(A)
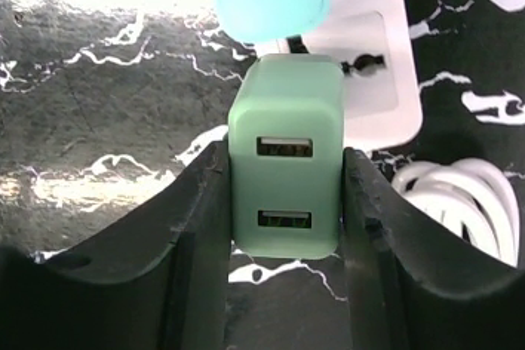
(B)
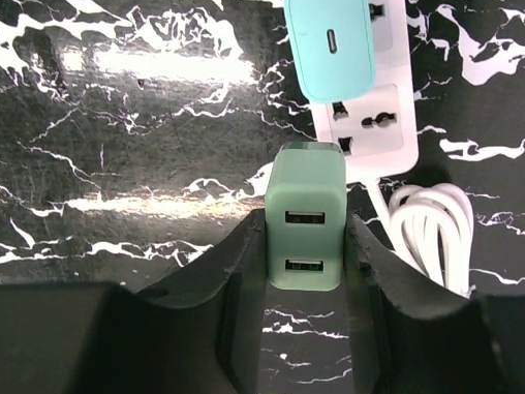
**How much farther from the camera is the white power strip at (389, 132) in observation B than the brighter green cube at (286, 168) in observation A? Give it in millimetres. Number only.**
68

